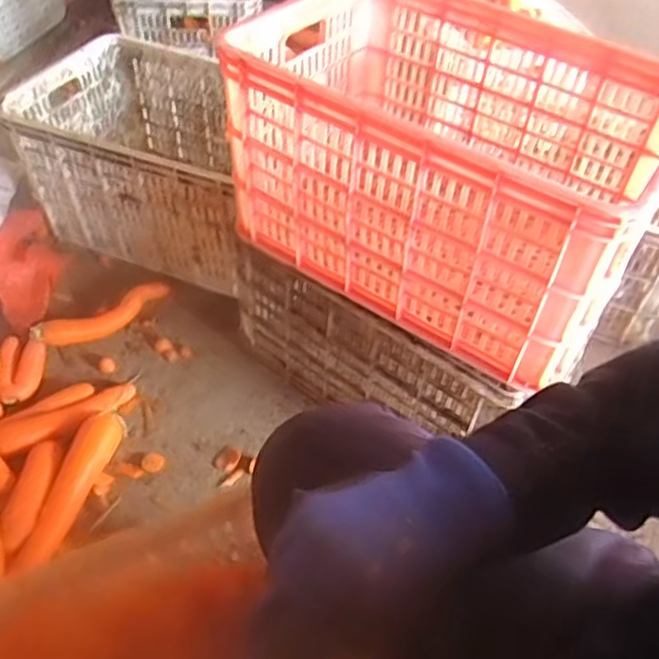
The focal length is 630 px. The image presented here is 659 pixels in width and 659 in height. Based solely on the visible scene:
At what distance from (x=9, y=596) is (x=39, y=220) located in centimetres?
97.3

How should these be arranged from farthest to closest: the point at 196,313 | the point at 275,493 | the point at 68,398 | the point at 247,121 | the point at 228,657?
the point at 196,313
the point at 68,398
the point at 247,121
the point at 228,657
the point at 275,493

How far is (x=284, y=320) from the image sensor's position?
1024mm

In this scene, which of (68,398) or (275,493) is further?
(68,398)

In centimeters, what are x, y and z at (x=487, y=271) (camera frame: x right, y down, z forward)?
(17.7, -6.6, 68.6)

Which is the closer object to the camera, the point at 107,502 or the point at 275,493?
the point at 275,493

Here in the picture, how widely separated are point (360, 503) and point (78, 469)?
2.582 ft

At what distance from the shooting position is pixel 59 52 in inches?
88.49

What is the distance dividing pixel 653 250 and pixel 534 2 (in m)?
1.270

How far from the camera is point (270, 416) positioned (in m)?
1.084

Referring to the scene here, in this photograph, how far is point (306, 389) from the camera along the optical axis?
1.094 metres

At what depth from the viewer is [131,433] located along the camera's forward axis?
3.473 ft

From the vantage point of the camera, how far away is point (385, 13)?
0.996m

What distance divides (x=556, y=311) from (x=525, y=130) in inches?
16.30

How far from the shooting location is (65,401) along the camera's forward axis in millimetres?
1067

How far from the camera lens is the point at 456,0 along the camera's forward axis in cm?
87.0

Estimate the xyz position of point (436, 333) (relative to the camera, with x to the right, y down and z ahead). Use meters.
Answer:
(0.141, 0.004, 0.811)

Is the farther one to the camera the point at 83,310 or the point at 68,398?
the point at 83,310

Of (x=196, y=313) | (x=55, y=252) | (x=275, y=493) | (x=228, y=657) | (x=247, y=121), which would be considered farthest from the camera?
(x=55, y=252)

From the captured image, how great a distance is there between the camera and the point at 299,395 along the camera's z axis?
1.105 m

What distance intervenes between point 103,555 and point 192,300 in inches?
25.93

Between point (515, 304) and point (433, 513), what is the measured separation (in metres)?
0.431

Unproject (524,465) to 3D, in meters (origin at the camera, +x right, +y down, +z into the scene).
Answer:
(0.111, 0.077, 0.352)
